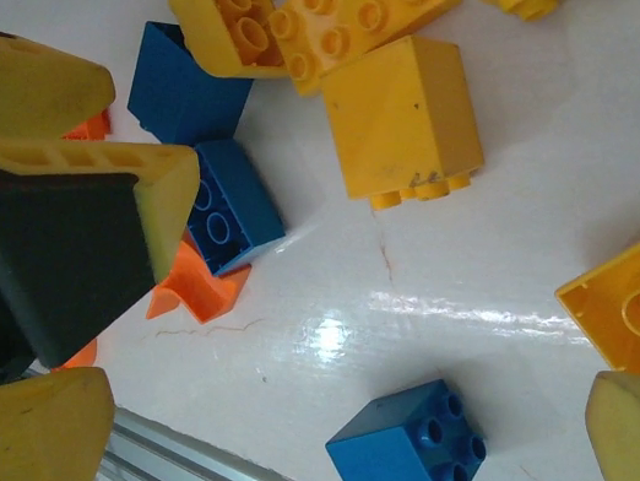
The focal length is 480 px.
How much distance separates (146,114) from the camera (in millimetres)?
195

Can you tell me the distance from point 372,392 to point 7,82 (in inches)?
7.04

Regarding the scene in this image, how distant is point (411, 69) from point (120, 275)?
9.2cm

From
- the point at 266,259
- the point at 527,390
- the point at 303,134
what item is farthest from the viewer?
the point at 266,259

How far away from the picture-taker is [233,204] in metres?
0.19

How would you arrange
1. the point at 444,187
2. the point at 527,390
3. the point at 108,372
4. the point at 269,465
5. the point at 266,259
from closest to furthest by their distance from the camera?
1. the point at 444,187
2. the point at 527,390
3. the point at 266,259
4. the point at 269,465
5. the point at 108,372

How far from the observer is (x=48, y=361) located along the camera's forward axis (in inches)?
5.05

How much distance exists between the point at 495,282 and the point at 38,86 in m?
0.18

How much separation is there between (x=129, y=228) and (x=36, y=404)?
0.05 metres

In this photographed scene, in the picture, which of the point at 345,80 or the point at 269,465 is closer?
the point at 345,80

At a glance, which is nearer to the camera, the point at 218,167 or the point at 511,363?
the point at 511,363

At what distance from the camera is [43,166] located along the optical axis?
11.2 centimetres

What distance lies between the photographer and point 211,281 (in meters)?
0.23

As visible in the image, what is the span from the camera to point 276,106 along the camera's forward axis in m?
0.19

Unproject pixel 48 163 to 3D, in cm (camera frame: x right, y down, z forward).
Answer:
(-6.4, -1.8, 11.5)

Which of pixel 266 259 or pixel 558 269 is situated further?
pixel 266 259

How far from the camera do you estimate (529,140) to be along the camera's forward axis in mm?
136

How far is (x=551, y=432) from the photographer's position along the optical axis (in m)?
0.15

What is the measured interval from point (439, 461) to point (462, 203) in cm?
8.3

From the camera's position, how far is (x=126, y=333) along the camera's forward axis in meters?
0.31

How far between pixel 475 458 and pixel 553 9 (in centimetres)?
14.0

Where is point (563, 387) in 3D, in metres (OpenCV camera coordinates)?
(0.076, 0.046, 0.148)

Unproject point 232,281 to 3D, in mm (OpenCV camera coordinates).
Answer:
(-40, 19, 223)
